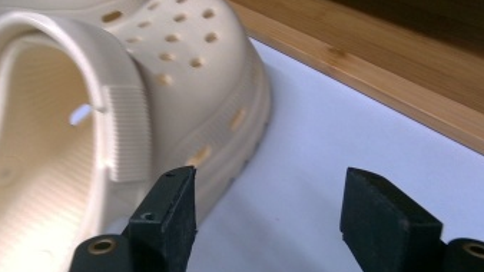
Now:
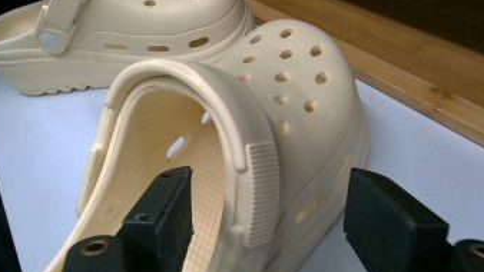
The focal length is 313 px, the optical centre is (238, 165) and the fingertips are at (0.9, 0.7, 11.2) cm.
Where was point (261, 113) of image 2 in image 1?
[127, 60]
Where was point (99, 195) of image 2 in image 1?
out of view
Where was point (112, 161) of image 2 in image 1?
out of view
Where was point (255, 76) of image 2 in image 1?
[147, 38]
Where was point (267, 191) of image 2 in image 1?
[133, 130]
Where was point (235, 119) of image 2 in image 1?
[93, 63]
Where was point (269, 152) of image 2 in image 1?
[134, 95]
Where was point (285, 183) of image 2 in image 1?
[165, 129]
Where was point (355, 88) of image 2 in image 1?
[251, 48]
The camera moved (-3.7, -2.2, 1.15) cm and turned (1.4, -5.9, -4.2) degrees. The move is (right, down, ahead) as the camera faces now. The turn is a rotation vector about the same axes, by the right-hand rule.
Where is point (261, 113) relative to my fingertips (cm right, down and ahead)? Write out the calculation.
Same point in image 1: (127, 60)
Lens distortion: small
With the camera's turn undone = (127, 60) rotated by (-1.4, 5.9, 4.2) degrees = (170, 65)
Disparity in x = 170 - 261 = -91 px
Pixels from centre = 170 - 238 = -68 px
Depth = (focal length * move right - pixels from centre * move ahead) / disparity = (313 * (-3.7) - (-68) * 1.15) / (-91) = (-1158.1 - (-78.2)) / (-91) = -1079.9 / (-91) = 11.9 cm
Right of the camera = (x - centre x) * depth / focal length = (261 - 238) * 11.9 / 313 = 0.9 cm
Down from the camera = (y - centre y) * depth / focal length = (113 - 165) * 11.9 / 313 = -2.0 cm
Offset = (right, down, depth) - fingertips = (0.9, -2.0, 11.9) - (0.9, 0.7, 11.2) = (0.0, -2.7, 0.7) cm
Between the fingers? no
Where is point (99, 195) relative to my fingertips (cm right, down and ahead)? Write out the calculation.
Same point in image 1: out of view, so can't triangulate
Depth: about 14.8 cm
Right of the camera = (x - centre x) * depth / focal length = (99 - 238) * 14.8 / 313 = -6.6 cm
Down from the camera = (y - centre y) * depth / focal length = (195 - 165) * 14.8 / 313 = 1.4 cm
Offset = (right, down, depth) - fingertips = (-6.6, 1.4, 14.8) - (0.9, 0.7, 11.2) = (-7.5, 0.7, 3.6) cm
Between the fingers? no
